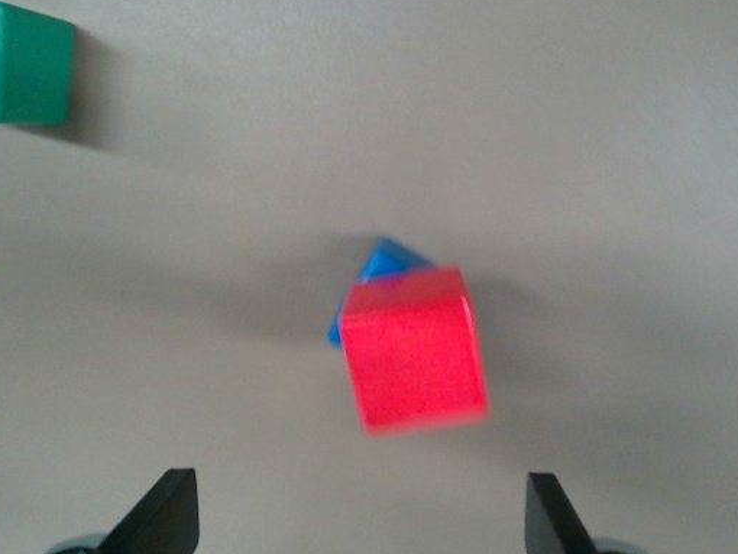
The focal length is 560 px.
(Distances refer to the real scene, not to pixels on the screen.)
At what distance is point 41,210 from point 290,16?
17.0 cm

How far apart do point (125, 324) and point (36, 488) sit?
130 millimetres

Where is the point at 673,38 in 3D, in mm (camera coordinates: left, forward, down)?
(-148, 262, -116)

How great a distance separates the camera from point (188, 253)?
12.27 inches

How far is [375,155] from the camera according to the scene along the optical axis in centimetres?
28.9

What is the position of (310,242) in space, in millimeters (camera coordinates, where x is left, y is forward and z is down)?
(31, 304, -19)

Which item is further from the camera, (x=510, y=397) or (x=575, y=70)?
(x=510, y=397)

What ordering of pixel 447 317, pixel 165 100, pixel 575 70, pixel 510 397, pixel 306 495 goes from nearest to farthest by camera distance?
pixel 447 317 → pixel 575 70 → pixel 165 100 → pixel 510 397 → pixel 306 495

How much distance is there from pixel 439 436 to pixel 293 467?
91 millimetres

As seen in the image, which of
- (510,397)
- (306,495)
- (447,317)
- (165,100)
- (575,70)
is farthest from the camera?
(306,495)

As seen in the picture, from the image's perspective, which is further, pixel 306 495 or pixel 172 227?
pixel 306 495

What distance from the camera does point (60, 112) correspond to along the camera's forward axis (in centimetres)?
29.2

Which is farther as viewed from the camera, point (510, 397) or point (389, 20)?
point (510, 397)

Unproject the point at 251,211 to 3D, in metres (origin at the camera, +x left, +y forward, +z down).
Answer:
(0.062, 0.303, -0.035)

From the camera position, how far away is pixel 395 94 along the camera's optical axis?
281 millimetres

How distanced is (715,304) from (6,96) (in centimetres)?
36.2

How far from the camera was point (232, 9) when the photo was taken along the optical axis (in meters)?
0.278

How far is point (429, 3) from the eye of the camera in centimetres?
26.9

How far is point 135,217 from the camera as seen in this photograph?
309mm

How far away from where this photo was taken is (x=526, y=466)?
32.7 centimetres

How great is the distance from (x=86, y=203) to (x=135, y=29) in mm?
94

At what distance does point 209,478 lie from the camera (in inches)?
13.67

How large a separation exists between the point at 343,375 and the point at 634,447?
176 millimetres
